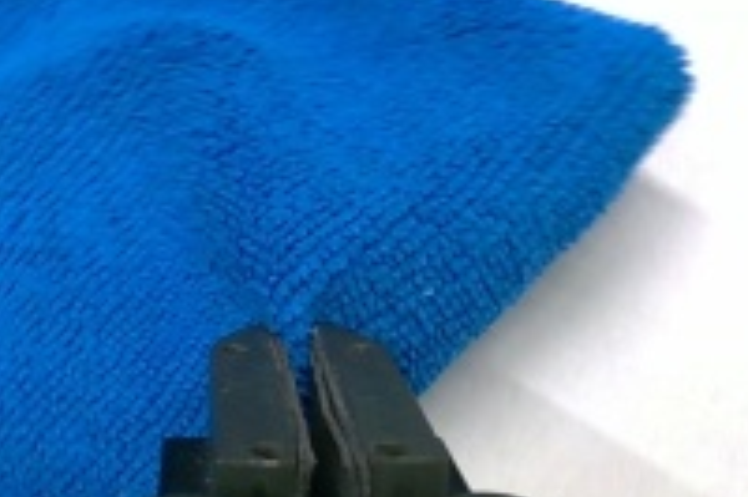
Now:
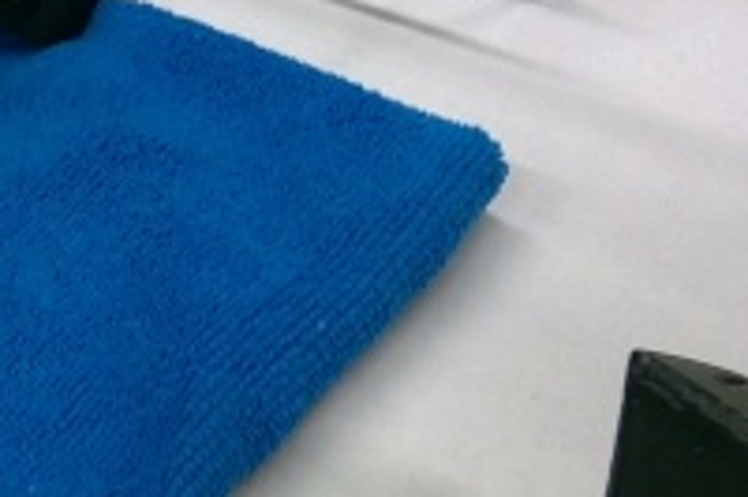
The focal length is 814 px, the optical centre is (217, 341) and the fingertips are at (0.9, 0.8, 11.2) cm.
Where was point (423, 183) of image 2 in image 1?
[580, 102]
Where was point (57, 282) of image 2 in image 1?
[115, 227]
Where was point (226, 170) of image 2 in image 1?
[310, 80]
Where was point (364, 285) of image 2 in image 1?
[496, 238]
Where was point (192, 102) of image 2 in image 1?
[262, 0]
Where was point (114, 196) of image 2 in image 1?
[171, 109]
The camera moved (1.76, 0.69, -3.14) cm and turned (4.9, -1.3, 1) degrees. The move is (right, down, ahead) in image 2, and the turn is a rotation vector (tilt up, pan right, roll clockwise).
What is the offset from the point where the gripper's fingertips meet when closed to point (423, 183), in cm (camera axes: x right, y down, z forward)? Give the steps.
Same point in image 1: (580, 102)
Lens distortion: small
Without the rotation = (580, 102) rotated by (-4.9, 1.3, -1) degrees = (591, 168)
Disparity in x = 591 − 423 = 168 px
Pixels from centre = 591 − 217 = 374 px
Depth = (focal length × move right − pixels from centre × move ahead) ÷ disparity = (814 × 1.76 − 374 × (-3.14)) ÷ 168 = (1432.64 − (-1174.36)) ÷ 168 = 2607 ÷ 168 = 15.5 cm
Right of the camera = (x − centre x) × depth ÷ focal length = (423 − 217) × 15.5 ÷ 814 = 3.9 cm
Down from the camera = (y − centre y) × depth ÷ focal length = (183 − 341) × 15.5 ÷ 814 = -3.0 cm
Offset = (right, down, depth) − fingertips = (3.9, -3.0, 15.5) − (0.9, 0.8, 11.2) = (3.0, -3.8, 4.3) cm
Between the fingers? no
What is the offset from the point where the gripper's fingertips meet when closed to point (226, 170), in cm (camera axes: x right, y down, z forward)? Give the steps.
Same point in image 1: (310, 80)
Lens distortion: small
Without the rotation = (310, 80) rotated by (-4.9, 1.3, -1) degrees = (322, 153)
Disparity in x = 322 − 226 = 96 px
Pixels from centre = 322 − 217 = 105 px
Depth = (focal length × move right − pixels from centre × move ahead) ÷ disparity = (814 × 1.76 − 105 × (-3.14)) ÷ 96 = (1432.64 − (-329.7)) ÷ 96 = 1762.34 ÷ 96 = 18.4 cm
Right of the camera = (x − centre x) × depth ÷ focal length = (226 − 217) × 18.4 ÷ 814 = 0.2 cm
Down from the camera = (y − centre y) × depth ÷ focal length = (170 − 341) × 18.4 ÷ 814 = -3.9 cm
Offset = (right, down, depth) − fingertips = (0.2, -3.9, 18.4) − (0.9, 0.8, 11.2) = (-0.7, -4.7, 7.2) cm
Between the fingers? no
